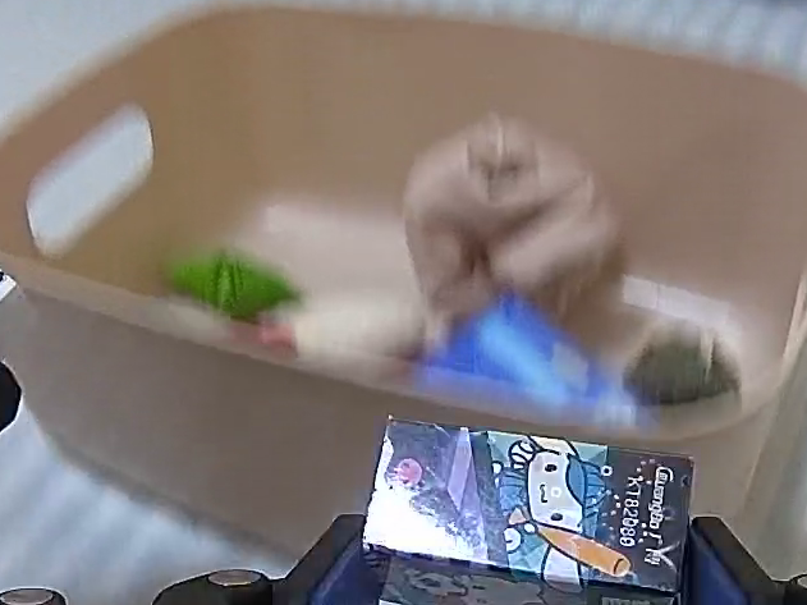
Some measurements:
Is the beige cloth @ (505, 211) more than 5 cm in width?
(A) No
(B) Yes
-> (B)
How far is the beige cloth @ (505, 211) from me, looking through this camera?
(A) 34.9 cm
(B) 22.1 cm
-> (A)
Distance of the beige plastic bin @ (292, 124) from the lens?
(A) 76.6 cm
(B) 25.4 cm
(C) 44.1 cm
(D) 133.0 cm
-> (C)
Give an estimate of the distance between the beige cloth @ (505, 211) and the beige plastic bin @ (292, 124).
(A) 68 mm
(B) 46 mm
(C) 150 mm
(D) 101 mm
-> (C)
